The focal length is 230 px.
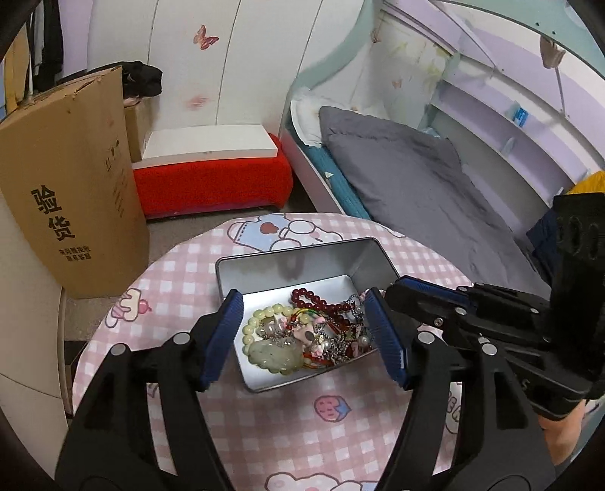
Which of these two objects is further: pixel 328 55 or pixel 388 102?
pixel 388 102

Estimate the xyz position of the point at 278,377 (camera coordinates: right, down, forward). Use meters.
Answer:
(-0.021, 0.119, 0.165)

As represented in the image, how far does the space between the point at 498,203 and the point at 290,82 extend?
4.923 feet

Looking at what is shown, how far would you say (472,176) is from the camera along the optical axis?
132.7cm

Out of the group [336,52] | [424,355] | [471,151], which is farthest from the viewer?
[471,151]

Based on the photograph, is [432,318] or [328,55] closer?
[432,318]

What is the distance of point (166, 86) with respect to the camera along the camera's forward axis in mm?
832

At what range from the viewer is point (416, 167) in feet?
3.408

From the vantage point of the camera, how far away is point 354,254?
22.0cm

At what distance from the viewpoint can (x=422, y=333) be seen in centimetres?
7.4

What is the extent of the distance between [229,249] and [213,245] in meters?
0.019

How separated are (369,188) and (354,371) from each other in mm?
740

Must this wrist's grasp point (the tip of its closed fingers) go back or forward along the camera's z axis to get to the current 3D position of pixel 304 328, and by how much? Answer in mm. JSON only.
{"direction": "forward", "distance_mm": 57}

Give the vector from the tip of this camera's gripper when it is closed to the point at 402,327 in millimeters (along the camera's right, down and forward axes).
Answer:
(39, 3, -50)

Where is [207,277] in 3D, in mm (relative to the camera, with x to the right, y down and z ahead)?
(-95, 44, 212)

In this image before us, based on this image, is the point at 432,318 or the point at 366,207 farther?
the point at 366,207

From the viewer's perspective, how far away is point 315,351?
7.00 inches

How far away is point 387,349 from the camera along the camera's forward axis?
0.079 meters

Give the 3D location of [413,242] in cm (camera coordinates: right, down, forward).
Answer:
(16.8, 1.6, 33.4)

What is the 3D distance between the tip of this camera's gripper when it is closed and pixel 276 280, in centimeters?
8.1

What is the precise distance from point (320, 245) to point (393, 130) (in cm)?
122.1

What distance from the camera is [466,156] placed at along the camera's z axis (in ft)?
4.402

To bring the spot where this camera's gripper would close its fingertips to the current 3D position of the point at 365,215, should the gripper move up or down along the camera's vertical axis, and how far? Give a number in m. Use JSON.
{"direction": "up", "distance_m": 0.097}

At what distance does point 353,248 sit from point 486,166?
1630 millimetres

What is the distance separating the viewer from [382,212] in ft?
2.511

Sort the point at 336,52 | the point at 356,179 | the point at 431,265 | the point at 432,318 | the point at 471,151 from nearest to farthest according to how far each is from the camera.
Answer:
the point at 432,318 < the point at 431,265 < the point at 356,179 < the point at 336,52 < the point at 471,151

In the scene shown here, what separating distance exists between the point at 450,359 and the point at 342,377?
146mm
